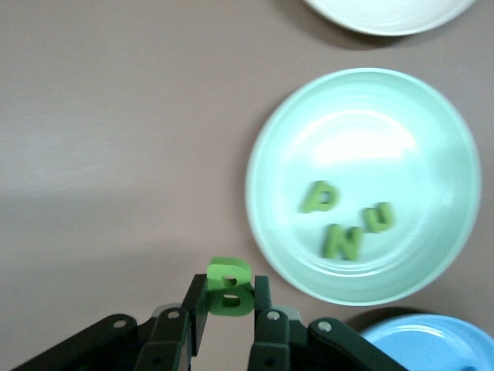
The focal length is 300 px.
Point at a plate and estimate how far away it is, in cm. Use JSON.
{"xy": [363, 179], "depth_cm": 26.8}
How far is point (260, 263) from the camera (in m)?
0.271
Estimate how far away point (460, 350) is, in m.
0.282
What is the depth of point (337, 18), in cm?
24.2
